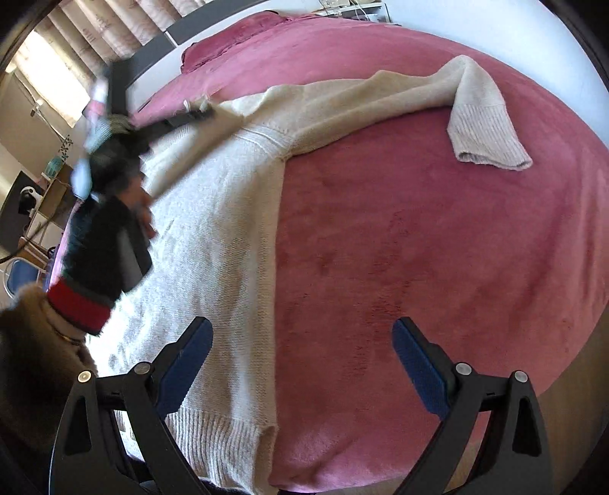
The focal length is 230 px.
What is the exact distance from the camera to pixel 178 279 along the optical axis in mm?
226

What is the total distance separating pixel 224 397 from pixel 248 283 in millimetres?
99

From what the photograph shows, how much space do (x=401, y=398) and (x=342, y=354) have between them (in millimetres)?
51

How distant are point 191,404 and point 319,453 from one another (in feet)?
0.39

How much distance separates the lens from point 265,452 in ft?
0.43

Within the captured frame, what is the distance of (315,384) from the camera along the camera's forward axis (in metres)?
0.15

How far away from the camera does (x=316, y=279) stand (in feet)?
0.59

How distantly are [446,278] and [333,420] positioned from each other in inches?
4.91

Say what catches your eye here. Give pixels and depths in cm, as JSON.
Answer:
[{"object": "pink bedspread", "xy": [418, 228], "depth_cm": 16.7}]

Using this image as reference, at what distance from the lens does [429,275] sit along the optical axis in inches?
5.89

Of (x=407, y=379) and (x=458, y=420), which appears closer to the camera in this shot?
(x=458, y=420)

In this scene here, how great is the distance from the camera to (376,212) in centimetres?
18.5

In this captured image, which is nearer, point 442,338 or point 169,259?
point 442,338

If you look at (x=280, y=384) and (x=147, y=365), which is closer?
(x=147, y=365)

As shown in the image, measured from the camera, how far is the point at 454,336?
126 millimetres

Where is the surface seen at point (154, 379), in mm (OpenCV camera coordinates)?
(-51, 43, 62)

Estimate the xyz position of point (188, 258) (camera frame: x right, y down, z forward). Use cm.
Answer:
(-12.1, 0.2, 23.1)

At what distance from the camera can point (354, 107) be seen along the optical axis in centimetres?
23.2
